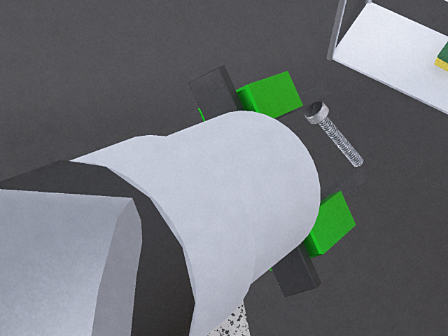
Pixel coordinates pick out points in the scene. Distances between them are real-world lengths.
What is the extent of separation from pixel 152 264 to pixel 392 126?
135.1 centimetres

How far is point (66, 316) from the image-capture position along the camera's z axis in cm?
12.8

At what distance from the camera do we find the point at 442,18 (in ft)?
5.390

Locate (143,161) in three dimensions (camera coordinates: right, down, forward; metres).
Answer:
(-0.023, -0.002, 0.222)

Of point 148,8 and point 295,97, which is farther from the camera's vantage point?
point 148,8

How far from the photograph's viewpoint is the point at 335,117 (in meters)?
1.500

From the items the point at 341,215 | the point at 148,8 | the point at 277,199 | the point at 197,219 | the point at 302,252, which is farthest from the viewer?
the point at 148,8

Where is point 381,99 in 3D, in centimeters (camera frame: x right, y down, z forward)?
(31.7, -13.8, 152.7)

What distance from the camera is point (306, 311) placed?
1.290m

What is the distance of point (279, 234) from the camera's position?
263 millimetres

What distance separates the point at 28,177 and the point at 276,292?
44.67 inches

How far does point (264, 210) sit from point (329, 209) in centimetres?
7.9

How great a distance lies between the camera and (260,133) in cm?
27.7

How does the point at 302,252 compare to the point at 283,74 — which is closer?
the point at 302,252

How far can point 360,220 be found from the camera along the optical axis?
138.3cm

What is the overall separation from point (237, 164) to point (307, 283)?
0.256 ft

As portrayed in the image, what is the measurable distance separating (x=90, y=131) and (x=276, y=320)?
51.2 centimetres

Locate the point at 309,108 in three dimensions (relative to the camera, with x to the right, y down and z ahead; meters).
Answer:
(0.043, -0.029, 0.379)

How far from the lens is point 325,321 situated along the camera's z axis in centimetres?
128.2

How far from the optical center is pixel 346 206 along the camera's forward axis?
1.110 ft

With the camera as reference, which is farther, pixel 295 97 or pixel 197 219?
pixel 295 97

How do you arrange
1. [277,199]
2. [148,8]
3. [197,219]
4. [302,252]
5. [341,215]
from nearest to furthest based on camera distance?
[197,219] → [277,199] → [302,252] → [341,215] → [148,8]

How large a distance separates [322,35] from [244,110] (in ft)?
4.401
